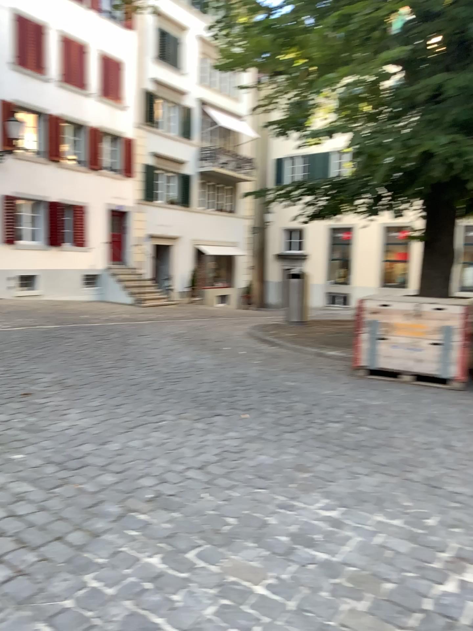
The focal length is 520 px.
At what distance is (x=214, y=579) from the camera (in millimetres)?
2074

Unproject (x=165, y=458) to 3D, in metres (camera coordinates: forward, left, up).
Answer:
(3.30, 0.44, -0.94)

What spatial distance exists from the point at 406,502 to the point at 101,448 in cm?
190

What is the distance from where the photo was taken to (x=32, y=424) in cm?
384

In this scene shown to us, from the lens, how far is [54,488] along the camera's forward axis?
2.82 m

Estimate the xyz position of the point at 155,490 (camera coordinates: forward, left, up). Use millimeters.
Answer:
(2830, 434, -983)

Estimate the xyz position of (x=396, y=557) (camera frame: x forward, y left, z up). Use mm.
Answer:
(2314, -712, -1097)

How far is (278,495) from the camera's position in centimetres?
285

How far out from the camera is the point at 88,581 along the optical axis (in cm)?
201

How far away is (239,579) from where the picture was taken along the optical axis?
2.09m

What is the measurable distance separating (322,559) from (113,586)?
0.88 metres

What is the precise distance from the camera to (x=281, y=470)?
3201mm

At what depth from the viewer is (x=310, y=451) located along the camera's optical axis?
11.7 ft

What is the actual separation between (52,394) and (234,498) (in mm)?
2448

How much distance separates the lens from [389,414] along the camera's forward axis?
15.1ft
